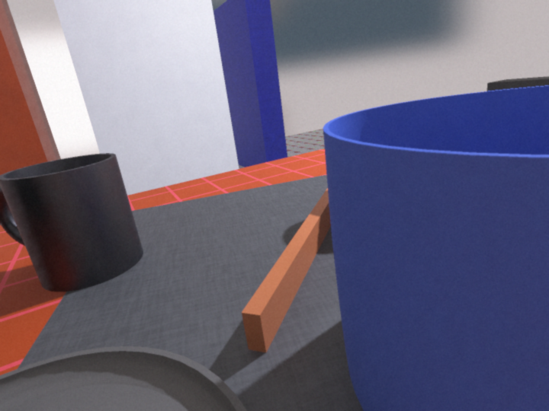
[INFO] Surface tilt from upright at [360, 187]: 0°
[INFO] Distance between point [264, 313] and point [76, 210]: 0.14 m
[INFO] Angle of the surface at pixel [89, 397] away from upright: 90°
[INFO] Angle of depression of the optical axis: 20°
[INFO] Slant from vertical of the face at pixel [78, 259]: 0°
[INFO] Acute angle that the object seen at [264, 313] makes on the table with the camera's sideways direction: 69°
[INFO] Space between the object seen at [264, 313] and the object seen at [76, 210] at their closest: 0.12 m
